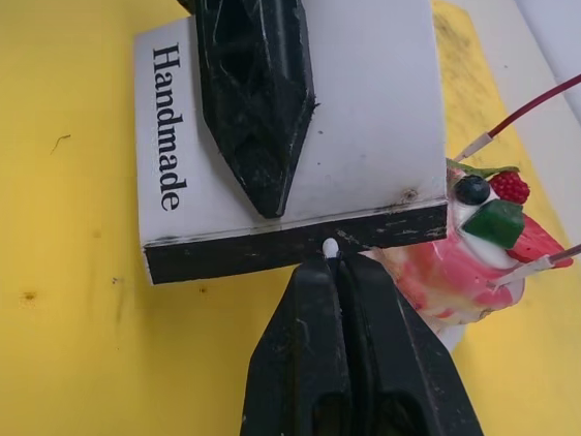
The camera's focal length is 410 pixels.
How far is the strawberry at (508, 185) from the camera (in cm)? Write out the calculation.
Real size: about 1.7 cm
Opposite edges: (499, 174), (523, 203)
Size in pixels = sqrt((523 - 499)^2 + (203 - 174)^2) = 38 px
Distance from the camera = focal length * real size / size in pixels = 410 * 1.7 / 38 = 18.3 cm
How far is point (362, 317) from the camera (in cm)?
7.2
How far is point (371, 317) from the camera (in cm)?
7.2
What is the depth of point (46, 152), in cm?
17.0
